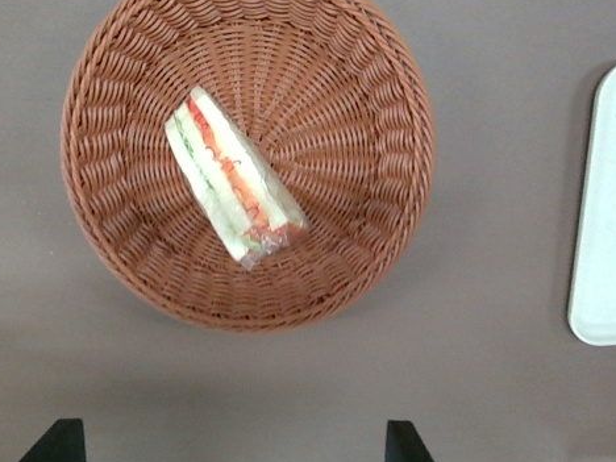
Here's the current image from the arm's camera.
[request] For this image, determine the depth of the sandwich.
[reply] About 0.360 m
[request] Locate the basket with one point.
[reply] [116, 138]
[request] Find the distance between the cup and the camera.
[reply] Not in view
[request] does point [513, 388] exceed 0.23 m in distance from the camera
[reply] Yes
